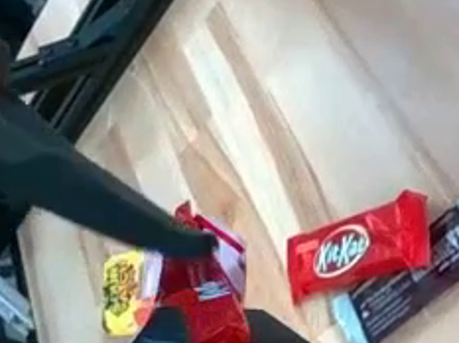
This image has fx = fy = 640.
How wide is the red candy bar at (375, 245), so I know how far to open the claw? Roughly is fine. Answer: ~3 centimetres
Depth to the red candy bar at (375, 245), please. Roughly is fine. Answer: ~29 centimetres
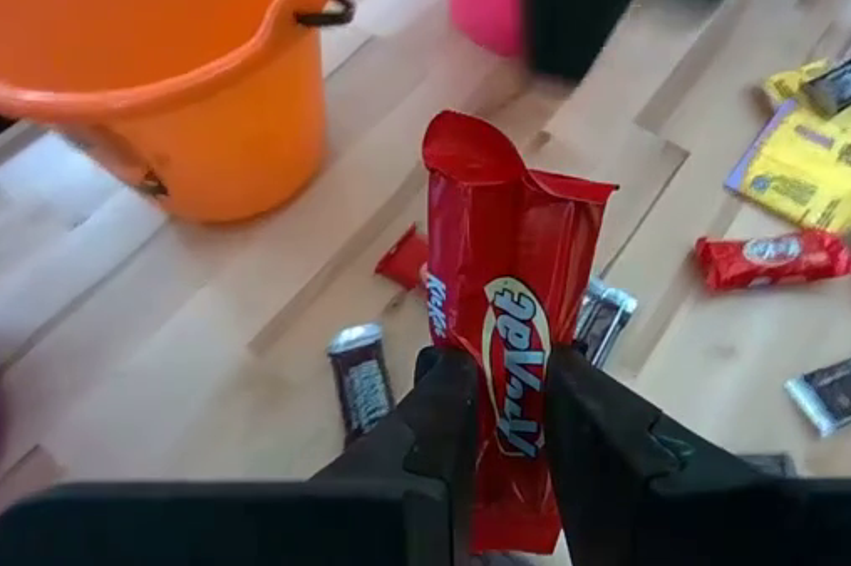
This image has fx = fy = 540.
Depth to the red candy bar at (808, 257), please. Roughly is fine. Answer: ~30 centimetres
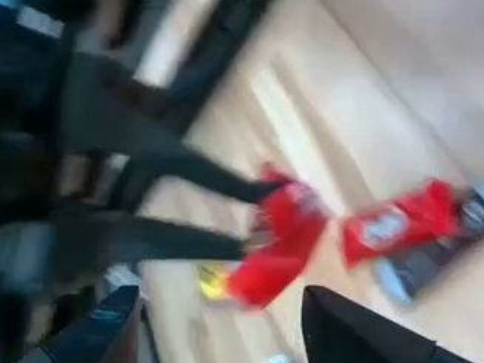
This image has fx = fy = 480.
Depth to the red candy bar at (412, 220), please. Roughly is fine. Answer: ~29 centimetres
